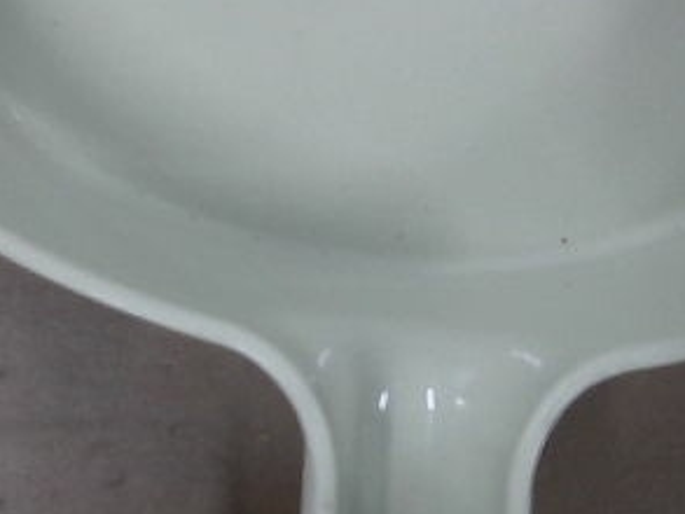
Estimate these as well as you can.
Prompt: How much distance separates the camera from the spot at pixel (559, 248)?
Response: 8.1in from the camera.

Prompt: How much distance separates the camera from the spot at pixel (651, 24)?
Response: 8.2in from the camera.

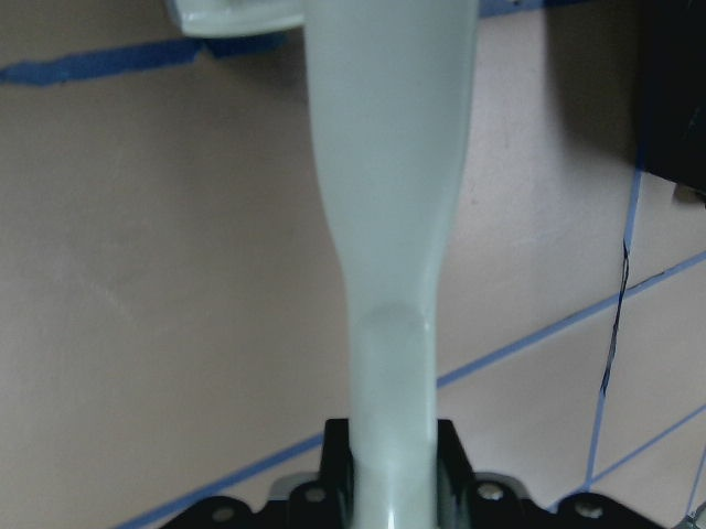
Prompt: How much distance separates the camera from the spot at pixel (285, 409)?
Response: 12.2in from the camera.

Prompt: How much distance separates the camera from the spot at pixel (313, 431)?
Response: 12.9in from the camera.

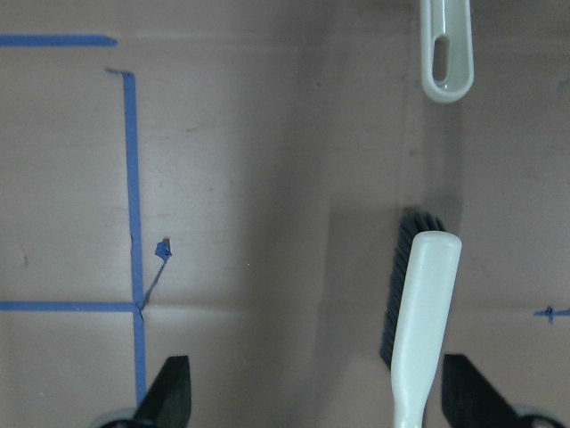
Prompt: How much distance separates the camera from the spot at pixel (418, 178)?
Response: 14.5in from the camera.

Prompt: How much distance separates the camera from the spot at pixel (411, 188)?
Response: 14.6in from the camera.

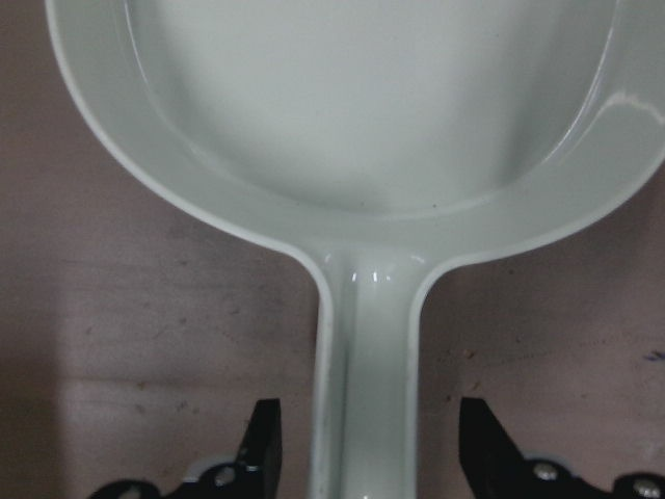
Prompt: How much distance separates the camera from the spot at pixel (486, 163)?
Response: 8.1in from the camera.

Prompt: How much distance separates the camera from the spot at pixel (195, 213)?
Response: 5.7in from the camera.

